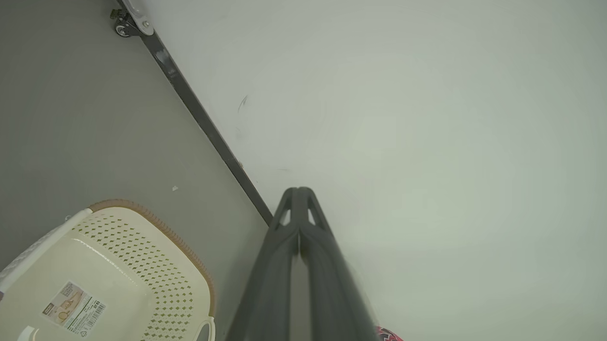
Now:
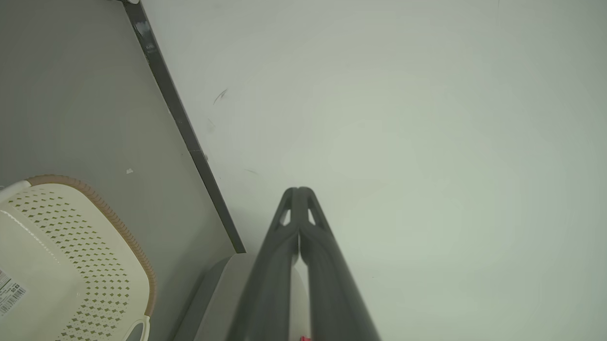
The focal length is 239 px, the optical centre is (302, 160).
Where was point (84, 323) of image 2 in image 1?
[158, 329]
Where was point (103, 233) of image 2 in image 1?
[160, 246]
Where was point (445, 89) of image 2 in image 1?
[470, 46]
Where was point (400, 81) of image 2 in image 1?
[418, 49]
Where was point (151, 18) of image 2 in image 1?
[167, 46]
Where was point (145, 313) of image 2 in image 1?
[209, 314]
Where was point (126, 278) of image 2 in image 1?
[188, 284]
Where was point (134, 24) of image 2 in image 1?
[154, 54]
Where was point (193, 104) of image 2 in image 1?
[219, 116]
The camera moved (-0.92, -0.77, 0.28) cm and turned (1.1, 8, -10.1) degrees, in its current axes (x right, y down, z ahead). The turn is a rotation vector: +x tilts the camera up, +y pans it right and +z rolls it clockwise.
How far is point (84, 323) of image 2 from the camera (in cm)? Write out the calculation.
Match in image 1: (158, 329)
Lens distortion: too large to triangulate
Estimated depth ≈ 37.2 cm
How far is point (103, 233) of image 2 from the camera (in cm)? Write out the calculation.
Match in image 1: (160, 246)
Lens distortion: too large to triangulate
Estimated depth ≈ 35.1 cm
